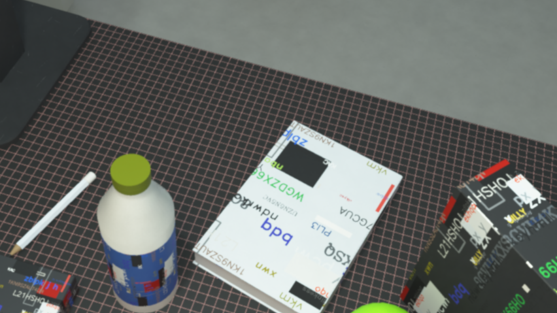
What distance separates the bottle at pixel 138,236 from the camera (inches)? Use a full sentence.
The bottle at pixel 138,236 lies at roughly 22.0 in from the camera.
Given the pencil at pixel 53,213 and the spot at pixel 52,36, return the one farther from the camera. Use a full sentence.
Of the pencil at pixel 53,213 and the spot at pixel 52,36, the one farther from the camera is the spot at pixel 52,36.
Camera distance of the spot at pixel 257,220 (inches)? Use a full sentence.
From the lens, the spot at pixel 257,220 is about 27.9 in away.
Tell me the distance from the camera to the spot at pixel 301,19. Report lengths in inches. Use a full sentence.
Judging by eye, the spot at pixel 301,19 is 76.1 in from the camera.
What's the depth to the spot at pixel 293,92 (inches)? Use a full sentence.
The distance from the camera to the spot at pixel 293,92 is 33.5 in.
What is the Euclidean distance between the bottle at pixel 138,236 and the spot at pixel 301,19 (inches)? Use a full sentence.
The bottle at pixel 138,236 and the spot at pixel 301,19 are 57.2 in apart.
